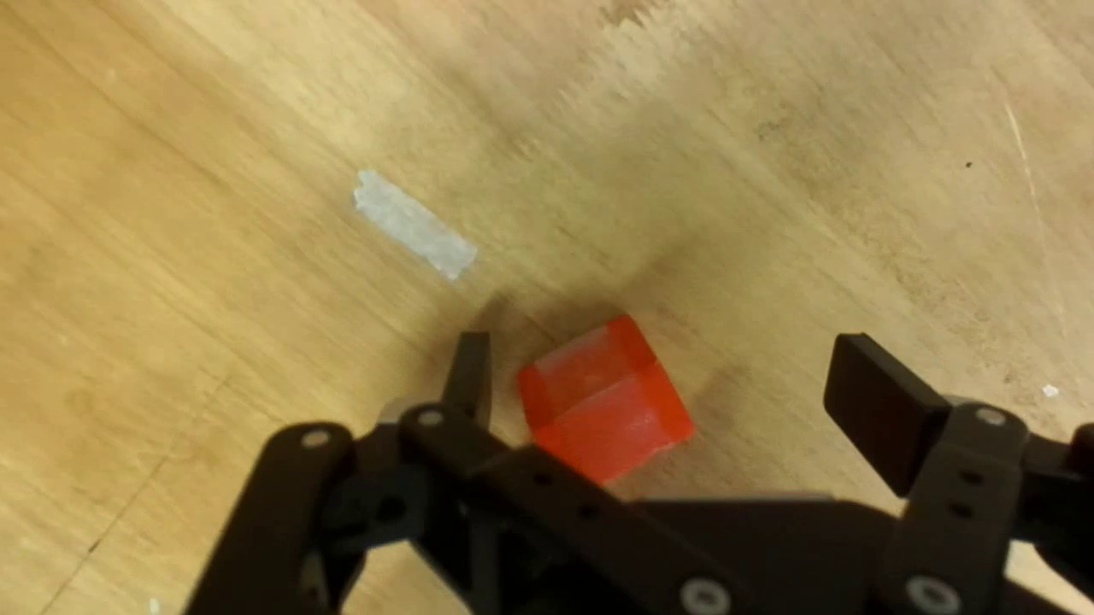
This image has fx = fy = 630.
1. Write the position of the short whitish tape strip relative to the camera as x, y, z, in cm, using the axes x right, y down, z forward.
[-4.9, -3.2, 18.7]
